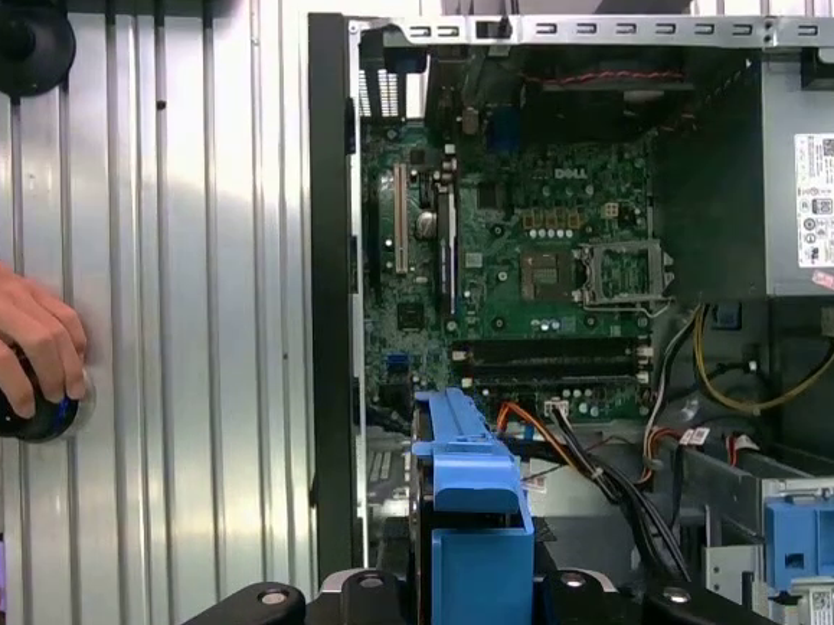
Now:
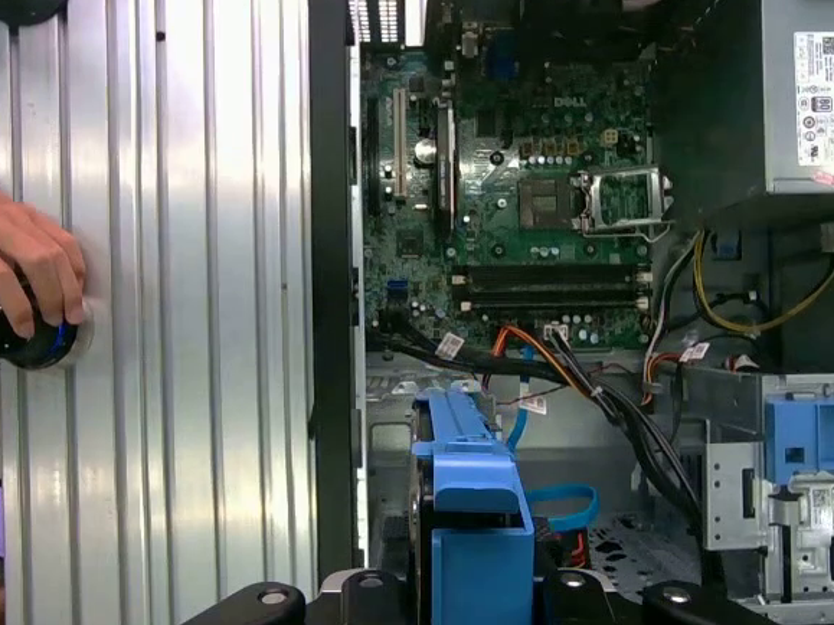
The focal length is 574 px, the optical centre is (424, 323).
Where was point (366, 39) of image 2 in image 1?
[367, 114]
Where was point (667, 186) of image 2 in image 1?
[668, 262]
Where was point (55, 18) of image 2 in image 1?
[56, 88]
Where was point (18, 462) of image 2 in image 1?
[19, 533]
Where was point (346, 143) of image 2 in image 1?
[347, 253]
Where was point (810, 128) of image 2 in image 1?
[810, 230]
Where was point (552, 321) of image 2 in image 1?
[552, 396]
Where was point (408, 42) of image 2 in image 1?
[408, 114]
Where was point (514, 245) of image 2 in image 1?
[515, 318]
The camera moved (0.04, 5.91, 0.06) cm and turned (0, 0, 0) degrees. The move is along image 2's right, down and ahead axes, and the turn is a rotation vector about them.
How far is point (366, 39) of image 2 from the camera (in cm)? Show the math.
In image 1: (367, 114)
Lens distortion: small
With the camera's turn undone = (367, 114) rotated by (0, 0, 0) degrees = (367, 114)
Parallax in y = 114 - 39 = 75 px
Pixels from centre = 114 - 323 = -209 px
Depth = (focal length · move down - pixels from centre · move ahead) / parallax = (574 · 5.91 - (-209) · 0.06) / 75 = (3392.34 - (-12.54)) / 75 = 3404.88 / 75 = 45.4 cm
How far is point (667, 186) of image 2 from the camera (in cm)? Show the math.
In image 1: (668, 262)
Lens distortion: small
With the camera's turn undone = (668, 262) rotated by (0, 0, 0) degrees = (668, 262)
Parallax in y = 262 - 186 = 76 px
Pixels from centre = 262 - 323 = -61 px
Depth = (focal length · move down - pixels from centre · move ahead) / parallax = (574 · 5.91 - (-61) · 0.06) / 76 = (3392.34 - (-3.66)) / 76 = 3396 / 76 = 44.7 cm
